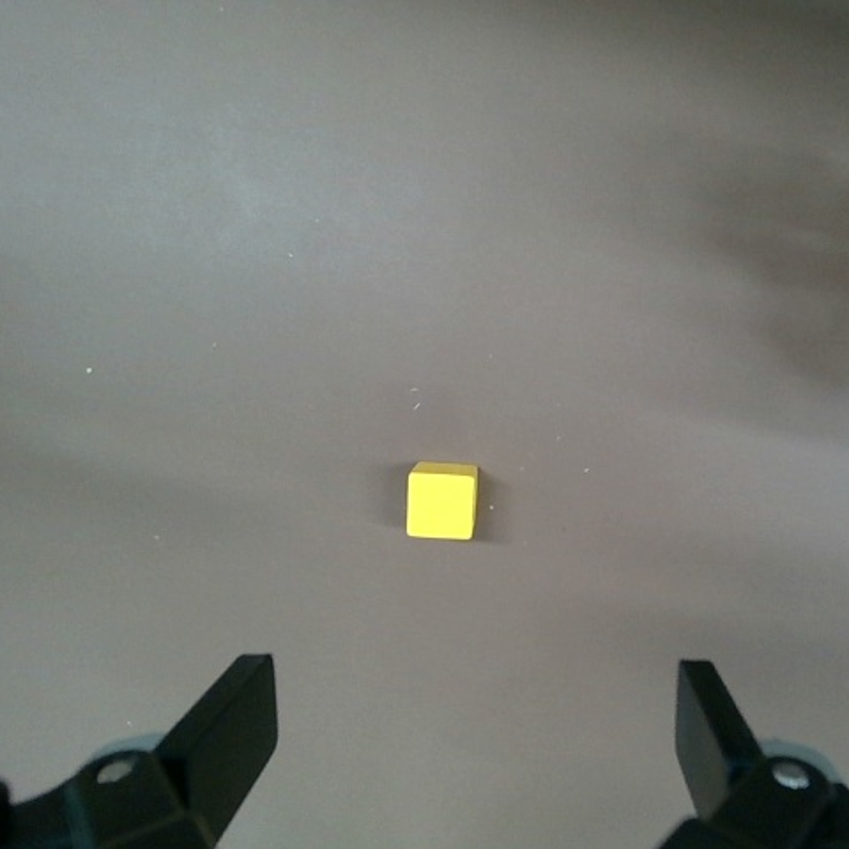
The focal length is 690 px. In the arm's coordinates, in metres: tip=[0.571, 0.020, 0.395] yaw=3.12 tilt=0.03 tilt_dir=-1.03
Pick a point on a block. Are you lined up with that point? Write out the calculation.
Block: at (441, 503)
Going straight down, the gripper lands at: (516, 454)
Gap right in the picture: about -0.055 m
Gap up in the picture: about -0.030 m
Picture right, in the arm's axes = (cos(yaw), sin(yaw)) = (cos(3.12), sin(3.12)) = (-1.000, 0.022)
Picture up, in the arm's axes = (-sin(yaw), cos(yaw)) = (-0.022, -1.000)
Move = gap right * picture right + gap up * picture up = -0.055 * (-1.000, 0.022) + (-0.030) * (-0.022, -1.000) = (0.056, 0.029) m
New position = tip + move = (0.571, 0.020) + (0.056, 0.029) = (0.627, 0.049) m
Distance to move = sqrt(0.056^2 + 0.029^2) = 0.063 m
Lined up (within 0.02 m)? 0.063 >= 0.02, so no
